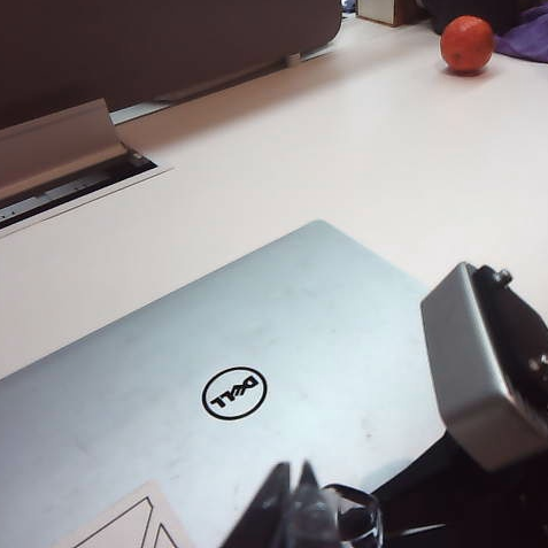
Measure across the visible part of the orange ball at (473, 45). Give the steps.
Actual size ≈ 7.5 cm
Endpoints: (440, 45), (493, 45)
Apparent size = 493 - 440 = 53 px
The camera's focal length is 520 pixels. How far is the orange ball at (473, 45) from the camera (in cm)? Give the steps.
Depth = focal length * actual size / apparent size = 520 * 7.5 / 53 = 73.6 cm
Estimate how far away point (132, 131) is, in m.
0.665
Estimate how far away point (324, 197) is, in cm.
53.6
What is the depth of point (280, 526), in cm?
8.6
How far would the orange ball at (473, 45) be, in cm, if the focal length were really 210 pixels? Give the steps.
Depth = focal length * actual size / apparent size = 210 * 7.5 / 53 = 29.7 cm
